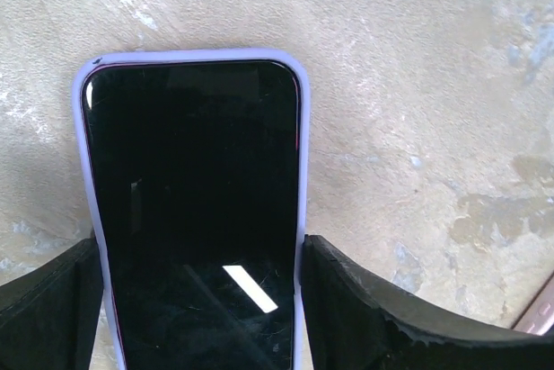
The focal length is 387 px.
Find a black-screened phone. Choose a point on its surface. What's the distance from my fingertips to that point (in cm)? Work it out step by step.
Where the fingertips would meet: at (206, 245), depth ≈ 14.8 cm
Black-screened phone: at (195, 229), depth ≈ 14.0 cm
Ahead = object depth - fingertip depth = 14.0 - 14.8 = -0.8 cm
Right of the fingertips ≈ -0.4 cm
Down from the fingertips ≈ -0.7 cm
Distance = √(ahead² + right² + down²) = √((-0.8)² + (-0.4)² + (-0.7)²) = 1.1 cm
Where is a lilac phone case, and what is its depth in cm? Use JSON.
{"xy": [190, 55], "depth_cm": 12.6}
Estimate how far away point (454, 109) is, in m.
0.15
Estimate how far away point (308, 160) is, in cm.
15.0
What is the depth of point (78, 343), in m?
0.11
